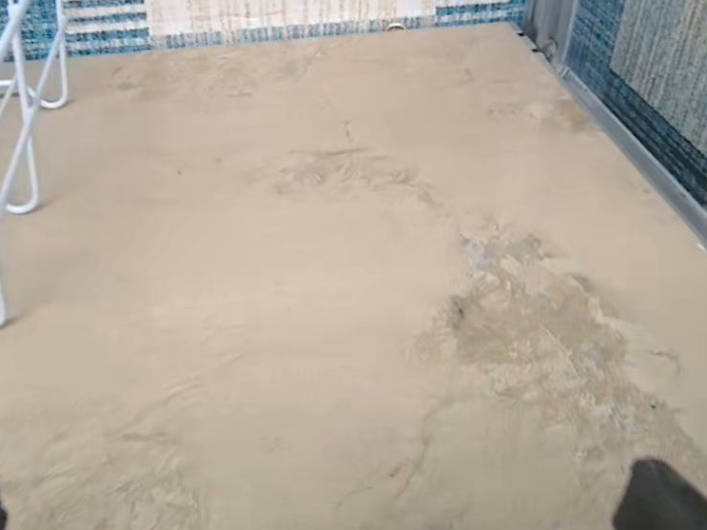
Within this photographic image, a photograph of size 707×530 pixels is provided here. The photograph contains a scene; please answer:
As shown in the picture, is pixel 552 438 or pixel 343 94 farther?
pixel 343 94

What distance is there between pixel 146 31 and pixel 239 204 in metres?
0.250

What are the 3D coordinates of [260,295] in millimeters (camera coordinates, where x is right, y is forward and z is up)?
(-46, 317, -12)

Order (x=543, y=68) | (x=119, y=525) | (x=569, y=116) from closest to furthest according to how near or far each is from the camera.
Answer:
(x=119, y=525) < (x=569, y=116) < (x=543, y=68)

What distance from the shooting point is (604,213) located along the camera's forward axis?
367 mm

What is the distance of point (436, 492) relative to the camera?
0.257 meters

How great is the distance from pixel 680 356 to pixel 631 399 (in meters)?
0.036

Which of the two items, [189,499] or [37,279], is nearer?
[189,499]

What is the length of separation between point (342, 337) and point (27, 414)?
0.442 ft

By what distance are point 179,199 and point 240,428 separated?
0.144m

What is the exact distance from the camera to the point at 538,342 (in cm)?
30.5

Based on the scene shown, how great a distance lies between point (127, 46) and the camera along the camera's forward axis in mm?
527

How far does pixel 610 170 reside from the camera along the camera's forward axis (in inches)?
15.54

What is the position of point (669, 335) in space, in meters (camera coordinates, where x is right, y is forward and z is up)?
(0.141, 0.310, -0.026)

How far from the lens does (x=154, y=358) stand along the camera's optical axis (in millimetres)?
291

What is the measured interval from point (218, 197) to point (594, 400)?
8.37 inches

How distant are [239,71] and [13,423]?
0.929 feet

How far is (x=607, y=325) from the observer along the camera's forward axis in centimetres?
31.4

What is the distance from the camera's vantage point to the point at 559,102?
446 millimetres

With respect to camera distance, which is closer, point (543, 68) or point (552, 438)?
point (552, 438)

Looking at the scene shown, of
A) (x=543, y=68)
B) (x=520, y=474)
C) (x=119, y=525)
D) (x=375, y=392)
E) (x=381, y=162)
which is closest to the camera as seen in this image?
(x=119, y=525)

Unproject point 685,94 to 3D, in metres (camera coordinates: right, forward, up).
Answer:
(0.223, 0.436, 0.110)

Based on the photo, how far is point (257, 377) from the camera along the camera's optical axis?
28.6 centimetres
